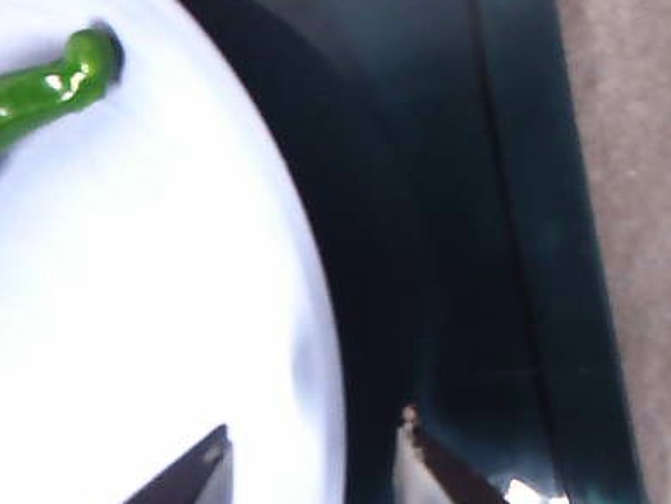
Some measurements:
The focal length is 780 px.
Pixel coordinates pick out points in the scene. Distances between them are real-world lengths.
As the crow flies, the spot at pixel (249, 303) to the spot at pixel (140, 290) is 28 mm.
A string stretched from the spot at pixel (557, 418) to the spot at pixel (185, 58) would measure 95 mm.
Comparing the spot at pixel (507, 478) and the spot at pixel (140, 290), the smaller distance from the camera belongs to the spot at pixel (507, 478).
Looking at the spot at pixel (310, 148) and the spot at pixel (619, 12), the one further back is the spot at pixel (310, 148).
